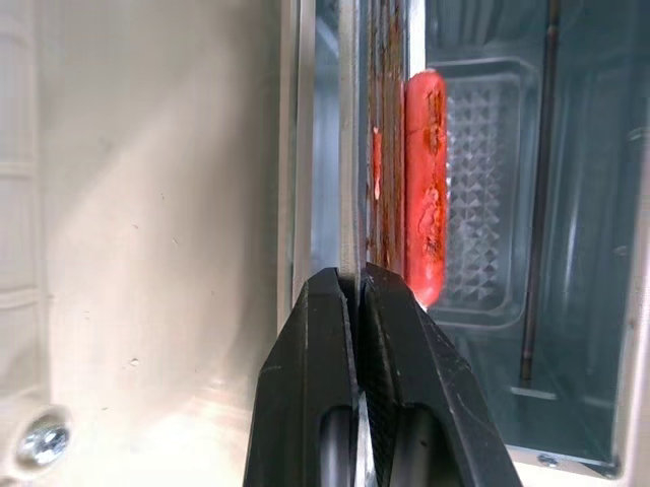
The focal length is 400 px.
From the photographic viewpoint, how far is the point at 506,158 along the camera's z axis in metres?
0.309

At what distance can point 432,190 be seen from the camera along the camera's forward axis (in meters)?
0.148

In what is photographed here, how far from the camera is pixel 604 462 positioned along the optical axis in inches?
6.70

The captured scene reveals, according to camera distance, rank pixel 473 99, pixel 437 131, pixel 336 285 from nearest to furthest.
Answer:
pixel 336 285, pixel 437 131, pixel 473 99

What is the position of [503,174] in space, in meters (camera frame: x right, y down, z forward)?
(0.144, -0.054, 0.311)

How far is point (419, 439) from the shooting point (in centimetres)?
5.8

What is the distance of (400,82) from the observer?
0.471 feet

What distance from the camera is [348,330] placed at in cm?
6.9

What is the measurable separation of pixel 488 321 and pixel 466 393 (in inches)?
11.26

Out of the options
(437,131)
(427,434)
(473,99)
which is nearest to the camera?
(427,434)

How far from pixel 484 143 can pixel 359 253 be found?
0.278 meters

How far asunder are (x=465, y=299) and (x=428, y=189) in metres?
0.209

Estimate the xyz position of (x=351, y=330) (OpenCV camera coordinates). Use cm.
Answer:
(0.7, 1.8, 8.1)

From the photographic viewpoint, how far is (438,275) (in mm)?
154

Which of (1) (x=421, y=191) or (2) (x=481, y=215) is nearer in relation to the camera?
(1) (x=421, y=191)

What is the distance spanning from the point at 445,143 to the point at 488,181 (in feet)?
0.619

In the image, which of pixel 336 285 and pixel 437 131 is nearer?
pixel 336 285

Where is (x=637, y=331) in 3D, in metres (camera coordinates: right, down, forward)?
(0.124, 0.034, 0.154)

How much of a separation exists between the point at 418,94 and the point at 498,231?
202 millimetres

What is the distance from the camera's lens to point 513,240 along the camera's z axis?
0.307 m

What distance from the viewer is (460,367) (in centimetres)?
6.5

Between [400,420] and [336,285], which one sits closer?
[400,420]

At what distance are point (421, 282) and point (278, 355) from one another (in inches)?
3.92
